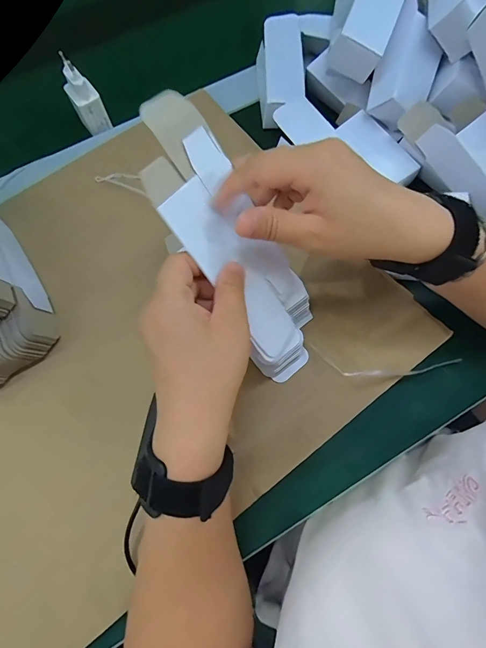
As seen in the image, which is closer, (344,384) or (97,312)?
(344,384)

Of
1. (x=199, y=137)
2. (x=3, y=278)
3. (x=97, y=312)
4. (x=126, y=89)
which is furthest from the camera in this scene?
(x=126, y=89)

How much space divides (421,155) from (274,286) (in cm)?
21.1

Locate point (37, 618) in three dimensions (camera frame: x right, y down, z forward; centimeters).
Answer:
(-20.1, 28.9, 33.5)

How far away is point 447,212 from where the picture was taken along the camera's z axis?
0.210 m

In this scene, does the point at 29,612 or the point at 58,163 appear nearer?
the point at 29,612

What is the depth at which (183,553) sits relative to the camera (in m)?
0.246

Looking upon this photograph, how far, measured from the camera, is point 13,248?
1.104ft

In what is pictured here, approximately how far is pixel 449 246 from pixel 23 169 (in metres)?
0.439

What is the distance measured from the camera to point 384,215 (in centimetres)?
19.5

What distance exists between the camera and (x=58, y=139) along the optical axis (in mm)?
407

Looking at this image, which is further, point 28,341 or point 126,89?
point 126,89

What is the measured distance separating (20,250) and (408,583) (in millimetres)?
404

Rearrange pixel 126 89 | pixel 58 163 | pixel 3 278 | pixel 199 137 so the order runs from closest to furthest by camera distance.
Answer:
pixel 199 137, pixel 3 278, pixel 58 163, pixel 126 89

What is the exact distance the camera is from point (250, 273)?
0.818ft

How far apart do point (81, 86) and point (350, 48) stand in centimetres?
27.6

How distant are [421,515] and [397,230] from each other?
0.533 ft

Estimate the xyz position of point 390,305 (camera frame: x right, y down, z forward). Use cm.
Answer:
(13.7, -1.7, 31.8)

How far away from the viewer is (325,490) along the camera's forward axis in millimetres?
299

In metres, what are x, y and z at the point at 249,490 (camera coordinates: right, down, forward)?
(0.005, 0.135, 0.277)

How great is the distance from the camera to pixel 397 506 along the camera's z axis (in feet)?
0.670

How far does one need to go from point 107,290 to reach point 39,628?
0.365 m

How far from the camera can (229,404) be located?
202 mm
